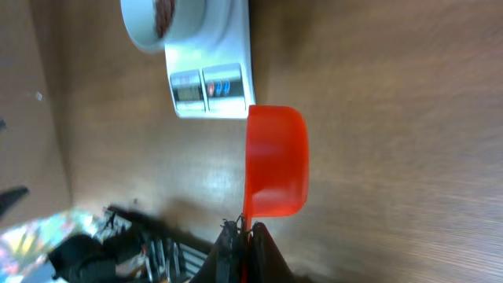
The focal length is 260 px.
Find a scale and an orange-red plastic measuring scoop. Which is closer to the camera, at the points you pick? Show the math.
Scale: at (208, 60), depth ~ 32.6 cm
Orange-red plastic measuring scoop: at (277, 187), depth ~ 9.6 cm
Compare the depths: 9.6 < 32.6
Closer: orange-red plastic measuring scoop
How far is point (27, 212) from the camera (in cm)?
83.3
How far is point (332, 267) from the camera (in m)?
0.29
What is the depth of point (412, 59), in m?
0.21
